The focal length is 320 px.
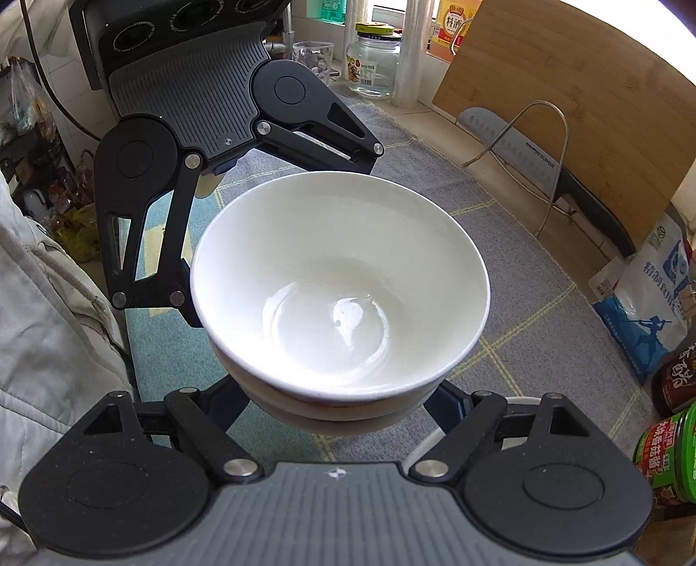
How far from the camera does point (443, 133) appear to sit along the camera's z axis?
1.574 ft

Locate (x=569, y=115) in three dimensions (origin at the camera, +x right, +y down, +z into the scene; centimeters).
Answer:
(28.4, -22.1, 27.1)

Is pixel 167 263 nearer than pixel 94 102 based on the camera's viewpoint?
Yes

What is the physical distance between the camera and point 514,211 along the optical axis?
367 millimetres

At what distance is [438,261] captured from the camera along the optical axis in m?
0.132

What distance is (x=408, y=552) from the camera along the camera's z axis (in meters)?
0.036

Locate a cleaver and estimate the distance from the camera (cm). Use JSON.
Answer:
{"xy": [544, 166], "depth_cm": 31.4}

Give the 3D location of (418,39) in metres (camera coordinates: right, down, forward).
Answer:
(0.141, -0.440, 0.413)

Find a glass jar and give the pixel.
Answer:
[374,55]

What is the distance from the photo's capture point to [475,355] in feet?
0.833

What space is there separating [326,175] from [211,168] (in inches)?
2.16

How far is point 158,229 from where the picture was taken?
1.033 feet

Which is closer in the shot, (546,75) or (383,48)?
(546,75)

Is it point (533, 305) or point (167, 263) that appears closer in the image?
point (167, 263)

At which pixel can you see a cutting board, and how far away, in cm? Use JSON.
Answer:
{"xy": [565, 108], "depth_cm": 27.2}

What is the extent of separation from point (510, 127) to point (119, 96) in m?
0.415

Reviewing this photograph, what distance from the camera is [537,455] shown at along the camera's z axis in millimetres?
53

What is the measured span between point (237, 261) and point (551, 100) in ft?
1.359

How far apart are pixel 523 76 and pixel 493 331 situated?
33.6cm

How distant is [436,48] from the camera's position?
17.79 inches
